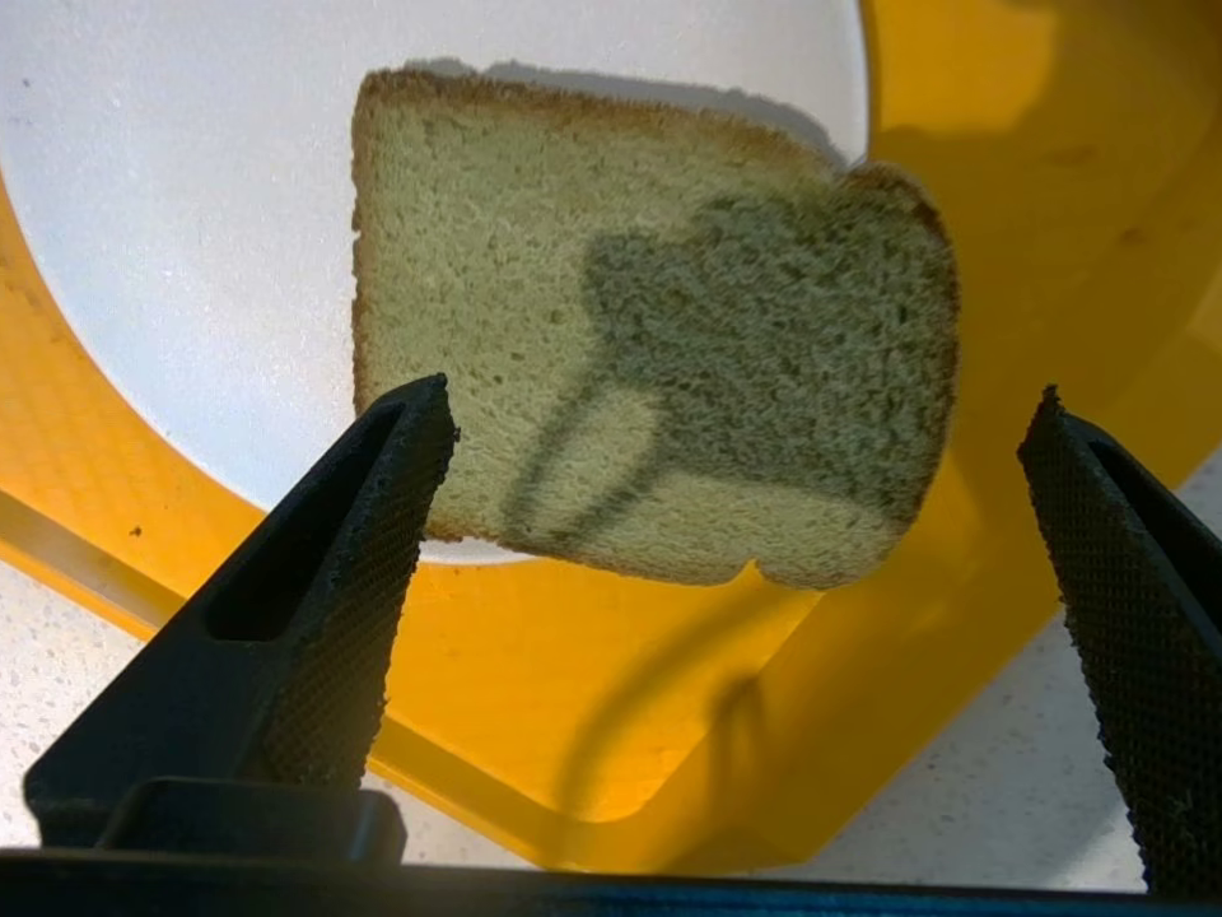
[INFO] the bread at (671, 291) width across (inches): 5
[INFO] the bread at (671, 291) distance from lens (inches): 6
